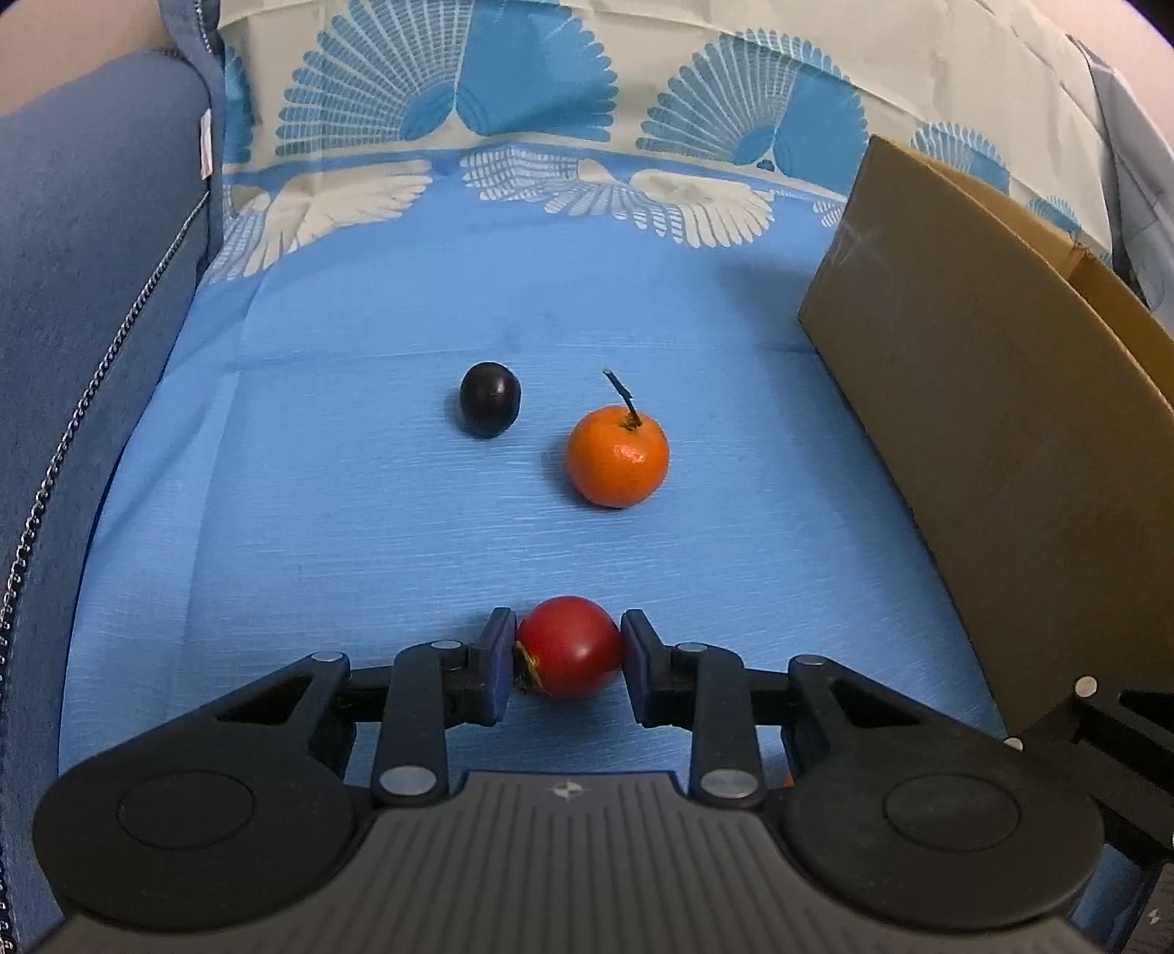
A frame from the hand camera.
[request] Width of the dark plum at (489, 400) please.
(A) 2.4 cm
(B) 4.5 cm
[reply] A
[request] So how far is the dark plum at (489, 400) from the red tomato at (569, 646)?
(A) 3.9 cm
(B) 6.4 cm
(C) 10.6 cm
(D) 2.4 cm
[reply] C
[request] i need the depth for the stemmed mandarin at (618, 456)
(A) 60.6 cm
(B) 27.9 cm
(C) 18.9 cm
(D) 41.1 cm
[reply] C
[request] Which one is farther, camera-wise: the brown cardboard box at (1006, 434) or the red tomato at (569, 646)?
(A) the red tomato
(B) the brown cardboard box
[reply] B
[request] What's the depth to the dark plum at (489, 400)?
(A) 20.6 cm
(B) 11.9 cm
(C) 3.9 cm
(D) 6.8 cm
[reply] A
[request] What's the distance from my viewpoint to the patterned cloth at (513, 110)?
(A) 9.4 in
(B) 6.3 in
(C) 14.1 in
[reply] C
